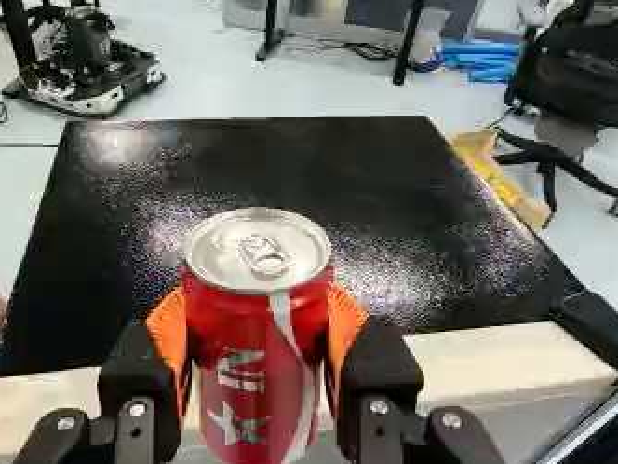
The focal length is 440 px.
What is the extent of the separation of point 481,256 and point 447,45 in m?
2.975

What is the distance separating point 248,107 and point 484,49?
5.526 feet

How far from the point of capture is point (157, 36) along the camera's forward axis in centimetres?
289.5

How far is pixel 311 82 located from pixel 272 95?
1.032ft

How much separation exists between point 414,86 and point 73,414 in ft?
9.437

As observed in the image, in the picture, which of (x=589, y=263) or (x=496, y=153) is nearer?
(x=589, y=263)

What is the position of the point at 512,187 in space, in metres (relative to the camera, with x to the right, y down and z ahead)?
(0.670, -0.149, 1.565)

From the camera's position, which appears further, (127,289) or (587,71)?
(587,71)

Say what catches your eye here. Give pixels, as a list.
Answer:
- red can (254, 289)

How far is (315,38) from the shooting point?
3.120m

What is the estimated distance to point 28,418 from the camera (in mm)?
246

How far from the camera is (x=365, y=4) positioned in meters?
2.939

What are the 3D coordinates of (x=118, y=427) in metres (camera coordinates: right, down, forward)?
(-0.052, 0.053, 0.116)

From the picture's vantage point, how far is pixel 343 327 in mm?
162

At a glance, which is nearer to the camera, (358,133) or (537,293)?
(537,293)

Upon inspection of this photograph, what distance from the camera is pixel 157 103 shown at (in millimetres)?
2207

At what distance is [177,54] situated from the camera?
2694 mm

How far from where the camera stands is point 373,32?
119.22 inches
